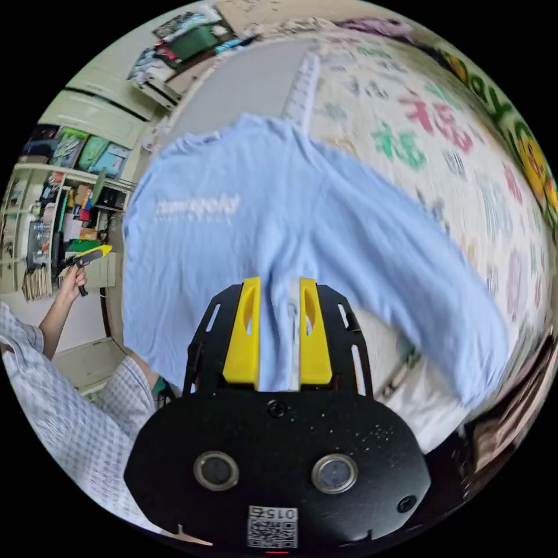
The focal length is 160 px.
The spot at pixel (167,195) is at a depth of 14 inches.
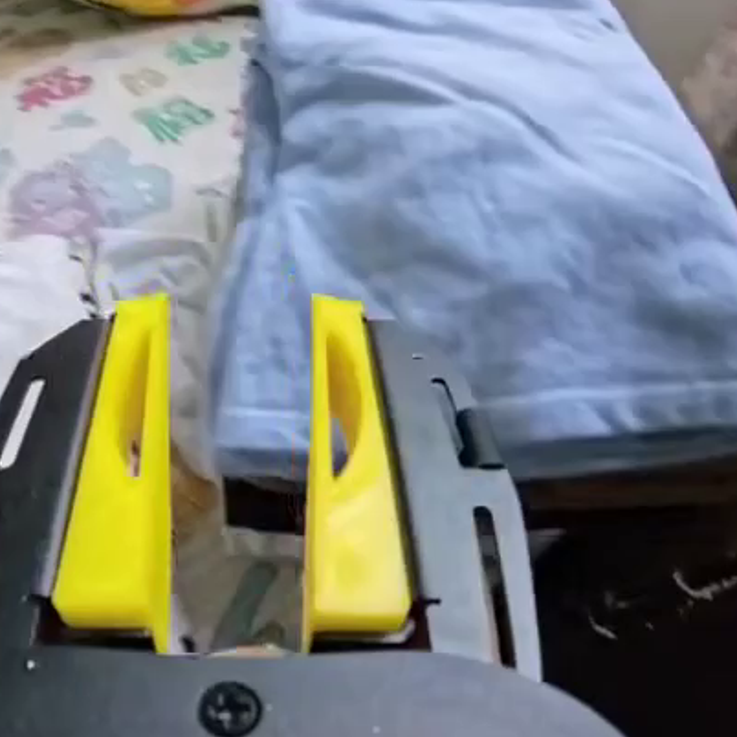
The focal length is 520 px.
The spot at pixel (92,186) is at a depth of 21 inches.
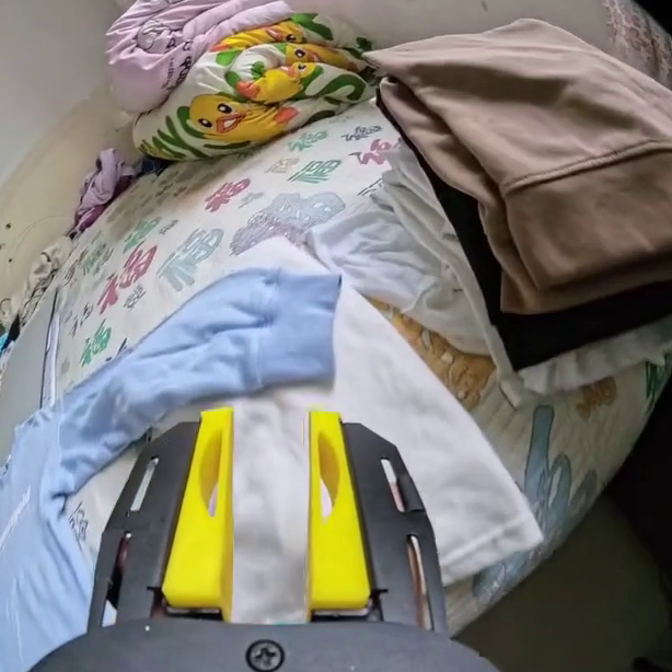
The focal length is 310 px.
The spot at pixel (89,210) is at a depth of 54 inches.
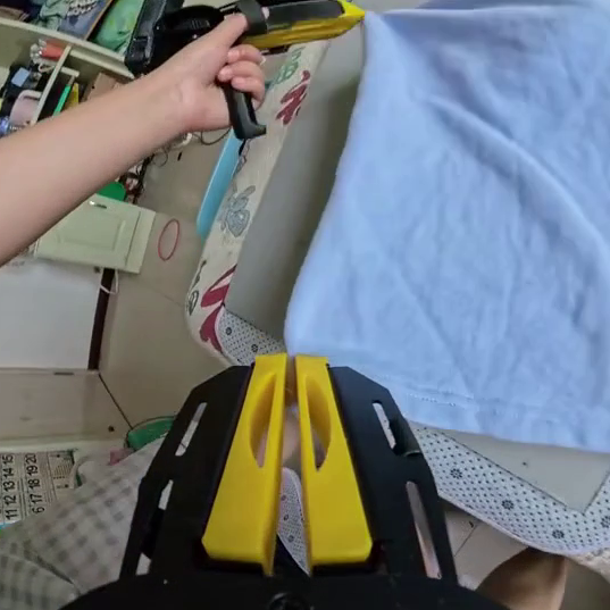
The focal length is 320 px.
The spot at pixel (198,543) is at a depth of 2 inches.
